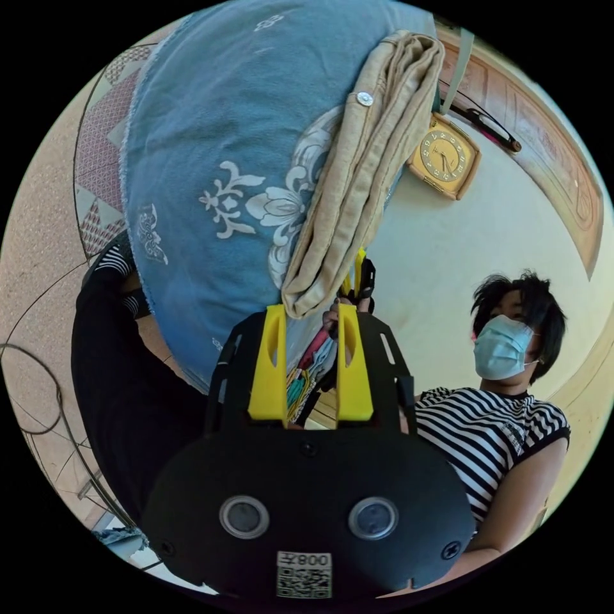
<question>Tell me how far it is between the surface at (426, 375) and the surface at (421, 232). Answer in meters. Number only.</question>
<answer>0.818</answer>
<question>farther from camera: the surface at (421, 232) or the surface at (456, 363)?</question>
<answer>surface at (456, 363)</answer>
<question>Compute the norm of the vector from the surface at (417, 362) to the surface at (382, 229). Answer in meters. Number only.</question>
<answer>0.753</answer>
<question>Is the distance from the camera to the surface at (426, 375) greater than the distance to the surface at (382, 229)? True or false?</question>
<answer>True</answer>
